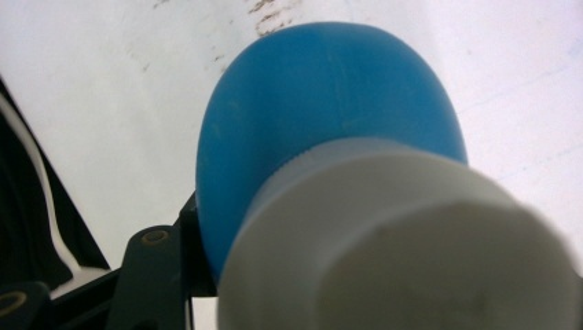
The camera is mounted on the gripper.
- If I'm looking through this camera, how far away is pixel (193, 99), in centimetres?
- 26 centimeters.
- depth check: pixel (113, 263) vs pixel (524, 25), which is farther
- Pixel (113, 263).
- how far is pixel (26, 124) from pixel (113, 263) in real life
I need it in centimetres.
- 15 centimeters.
- Along the viewing direction, how far away is pixel (363, 14), in centimetres?
- 25 centimeters.
